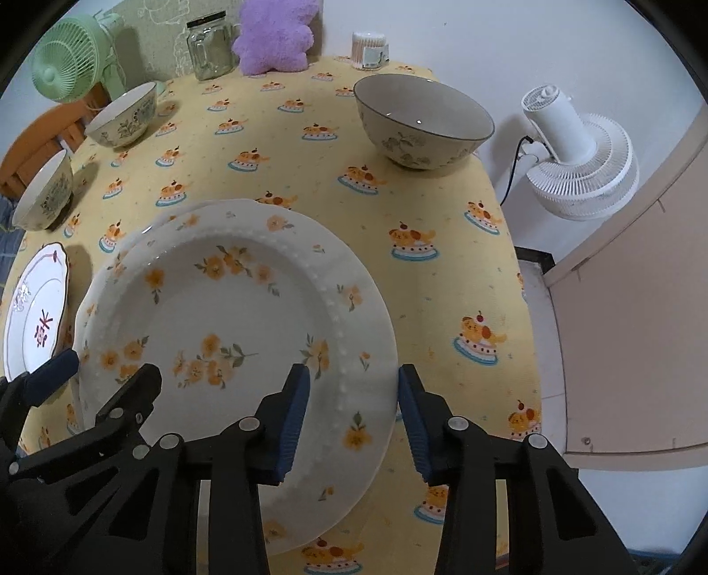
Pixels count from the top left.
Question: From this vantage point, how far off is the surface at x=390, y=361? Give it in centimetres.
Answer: 12 centimetres.

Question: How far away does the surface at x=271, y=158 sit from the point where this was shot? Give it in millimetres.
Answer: 229 millimetres.

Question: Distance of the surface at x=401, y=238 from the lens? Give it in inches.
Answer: 8 inches.

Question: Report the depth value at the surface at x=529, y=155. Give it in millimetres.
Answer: 403 millimetres.

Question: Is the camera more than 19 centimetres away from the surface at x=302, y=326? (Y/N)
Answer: N.

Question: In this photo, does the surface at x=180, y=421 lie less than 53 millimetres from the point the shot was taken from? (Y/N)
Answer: N.

